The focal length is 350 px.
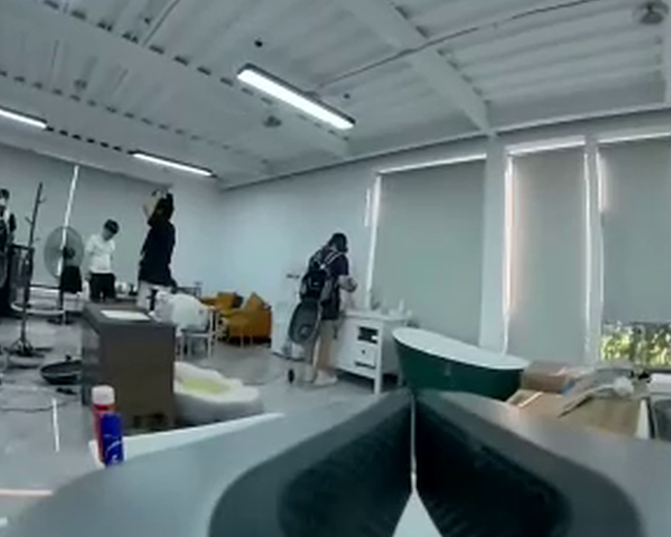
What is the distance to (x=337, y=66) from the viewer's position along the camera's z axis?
107.71 inches

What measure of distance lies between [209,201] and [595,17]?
5.605 metres

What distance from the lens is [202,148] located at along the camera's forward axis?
4.944 m

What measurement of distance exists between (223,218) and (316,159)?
2.015 metres

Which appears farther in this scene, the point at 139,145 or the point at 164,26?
the point at 139,145

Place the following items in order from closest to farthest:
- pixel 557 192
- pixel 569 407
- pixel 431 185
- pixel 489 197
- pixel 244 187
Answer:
pixel 569 407, pixel 557 192, pixel 489 197, pixel 431 185, pixel 244 187

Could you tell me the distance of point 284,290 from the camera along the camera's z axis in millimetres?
5255

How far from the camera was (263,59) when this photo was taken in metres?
2.737

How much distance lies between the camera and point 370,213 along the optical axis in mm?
4352

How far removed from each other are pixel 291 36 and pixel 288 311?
11.212 ft

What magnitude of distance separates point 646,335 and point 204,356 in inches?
182.96

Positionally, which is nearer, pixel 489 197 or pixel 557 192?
pixel 557 192

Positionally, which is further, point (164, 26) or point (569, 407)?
point (164, 26)

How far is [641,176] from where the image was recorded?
90.58 inches

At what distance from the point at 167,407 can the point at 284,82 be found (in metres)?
2.445

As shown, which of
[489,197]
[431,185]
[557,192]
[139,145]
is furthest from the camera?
[139,145]

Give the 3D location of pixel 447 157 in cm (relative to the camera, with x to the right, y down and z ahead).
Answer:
(122.3, -123.2, 363.9)

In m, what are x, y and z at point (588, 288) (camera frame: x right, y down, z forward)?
(2.197, 0.229, 2.624)

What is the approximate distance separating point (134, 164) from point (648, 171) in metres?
6.494

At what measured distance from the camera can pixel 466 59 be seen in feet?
7.643

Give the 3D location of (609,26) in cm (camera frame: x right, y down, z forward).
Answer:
(174.2, -158.5, 154.5)

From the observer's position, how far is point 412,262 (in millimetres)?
3917

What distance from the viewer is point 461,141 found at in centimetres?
353.0
